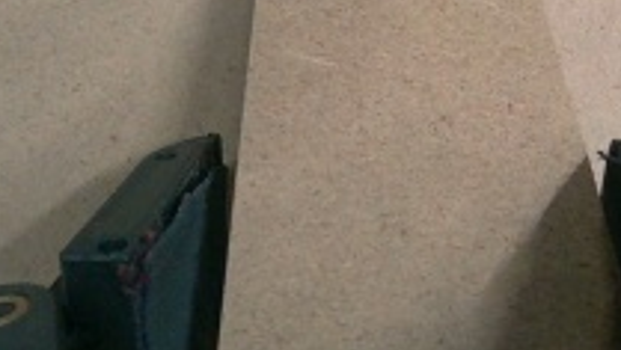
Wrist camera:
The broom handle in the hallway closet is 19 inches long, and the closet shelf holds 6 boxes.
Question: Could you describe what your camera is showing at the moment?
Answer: A wide, flat, speckled piece runs up the middle of the view, with a similar-looking surface behind it. A dark gripper finger with a worn edge is at the lower left, and part of another dark finger shows at the right edge. Shadows fall across the surfaces.

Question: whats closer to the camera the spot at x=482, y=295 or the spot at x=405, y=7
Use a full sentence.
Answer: Comparing how far the spot at x=482, y=295 and the spot at x=405, y=7 are from the camera, the nearer is the spot at x=482, y=295.

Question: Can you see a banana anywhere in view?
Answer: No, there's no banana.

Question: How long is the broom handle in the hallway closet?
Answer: The broom handle is 19 inches long.

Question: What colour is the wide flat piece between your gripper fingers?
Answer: It is a tan or beige colour with fine darker specks.

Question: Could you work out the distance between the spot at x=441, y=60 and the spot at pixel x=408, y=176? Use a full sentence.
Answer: The vector from the spot at x=441, y=60 to the spot at pixel x=408, y=176 has a length of 2.7cm.

